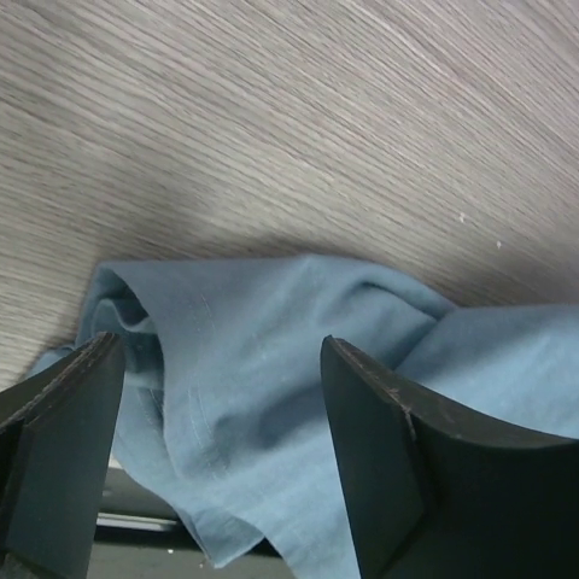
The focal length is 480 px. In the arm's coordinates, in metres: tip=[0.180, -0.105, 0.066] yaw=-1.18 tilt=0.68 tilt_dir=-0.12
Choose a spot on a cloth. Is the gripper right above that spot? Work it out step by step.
Cloth: pixel (223, 433)
Spot straight below the gripper: (187, 314)
Gap right in the image ≈ 0.017 m
Gap up in the image ≈ -0.061 m
Image right, in the arm's axes = (cos(yaw), sin(yaw)) = (cos(-1.18), sin(-1.18)) = (0.381, -0.925)
Image up, in the arm's axes = (-sin(yaw), cos(yaw)) = (0.925, 0.381)
Move = gap right × image right + gap up × image up = 0.017 × (0.381, -0.925) + (-0.061) × (0.925, 0.381) = (-0.050, -0.039) m
Target = tip + move = (0.180, -0.105) + (-0.050, -0.039) = (0.130, -0.144) m
Distance to move = √((-0.050)² + (-0.039)²) = 0.063 m
Lined up (within 0.02 m)? 0.063 ≥ 0.02, so no
